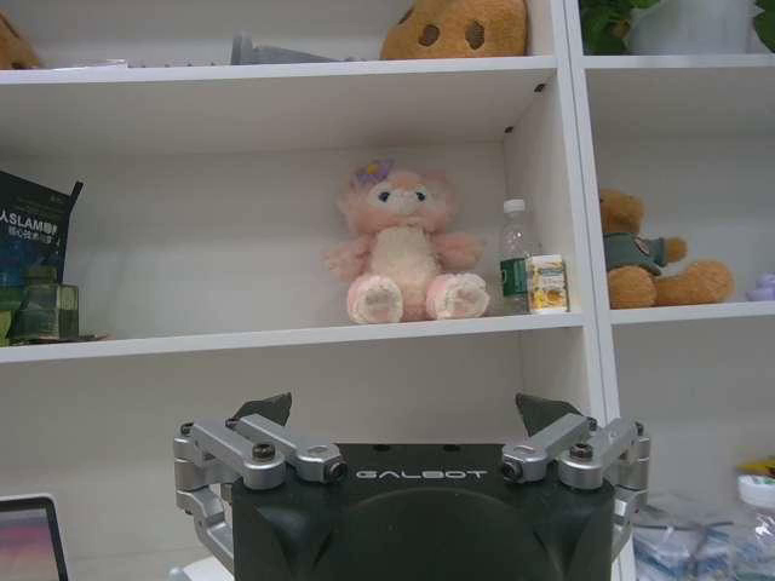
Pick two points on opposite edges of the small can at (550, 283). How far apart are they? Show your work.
True size ~ 4.9 cm
Endpoints: (528, 285), (565, 283)
Size in the image = sqrt((565 - 528)**2 + (285 - 283)**2) = 37 px
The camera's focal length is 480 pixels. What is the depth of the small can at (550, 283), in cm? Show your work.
Depth = focal length * true size / size in the image = 480 * 4.9 / 37 = 63.6 cm
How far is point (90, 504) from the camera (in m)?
0.771
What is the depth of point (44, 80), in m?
0.582
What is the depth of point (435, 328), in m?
0.589
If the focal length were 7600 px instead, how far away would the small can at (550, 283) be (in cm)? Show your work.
Depth = focal length * true size / size in the image = 7600 * 4.9 / 37 = 1006.5 cm
